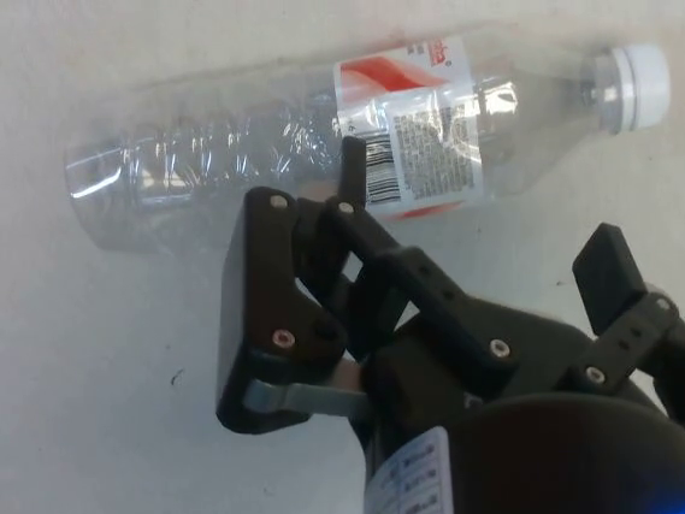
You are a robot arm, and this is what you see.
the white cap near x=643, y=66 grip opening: 18 mm
